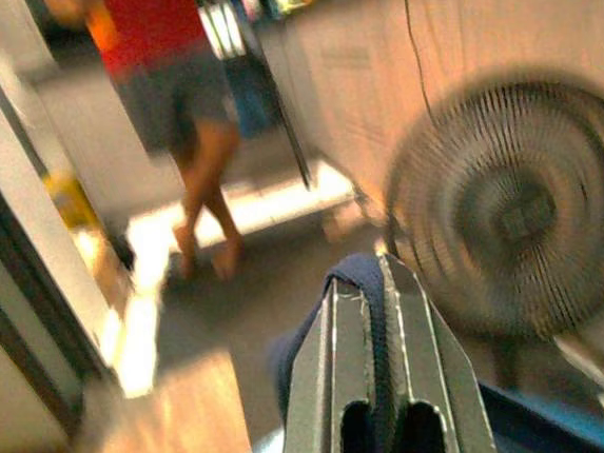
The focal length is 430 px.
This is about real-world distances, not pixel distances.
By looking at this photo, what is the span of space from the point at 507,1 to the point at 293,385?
2.606 feet

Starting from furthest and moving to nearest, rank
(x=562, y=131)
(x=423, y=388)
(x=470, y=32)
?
(x=470, y=32) > (x=562, y=131) > (x=423, y=388)

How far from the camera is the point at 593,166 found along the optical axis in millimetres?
487

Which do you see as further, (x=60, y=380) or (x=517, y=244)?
(x=60, y=380)

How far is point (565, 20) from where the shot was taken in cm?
59.1

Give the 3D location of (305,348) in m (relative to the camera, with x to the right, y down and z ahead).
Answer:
(0.001, 0.023, 0.081)

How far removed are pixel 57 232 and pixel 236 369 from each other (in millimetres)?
562

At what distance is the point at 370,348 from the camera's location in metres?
0.077

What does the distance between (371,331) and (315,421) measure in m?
0.025

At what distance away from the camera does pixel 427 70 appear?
3.191ft

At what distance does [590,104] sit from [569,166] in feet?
0.236

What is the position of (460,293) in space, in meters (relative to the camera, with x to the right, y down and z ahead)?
(0.189, 0.080, 0.508)

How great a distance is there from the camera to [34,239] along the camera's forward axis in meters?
0.978

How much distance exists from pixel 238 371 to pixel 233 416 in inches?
5.02

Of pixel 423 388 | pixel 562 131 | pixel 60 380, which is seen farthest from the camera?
pixel 60 380

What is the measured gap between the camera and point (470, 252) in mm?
502

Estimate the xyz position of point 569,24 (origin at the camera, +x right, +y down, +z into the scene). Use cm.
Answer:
(37.8, -28.5, 58.6)

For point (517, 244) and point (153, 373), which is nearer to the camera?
point (517, 244)

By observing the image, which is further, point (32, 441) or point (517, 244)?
point (32, 441)

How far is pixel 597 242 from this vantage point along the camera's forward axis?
19.78 inches

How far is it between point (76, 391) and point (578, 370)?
43.10 inches

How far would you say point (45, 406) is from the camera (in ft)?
2.935

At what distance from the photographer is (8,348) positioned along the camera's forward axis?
0.844 m
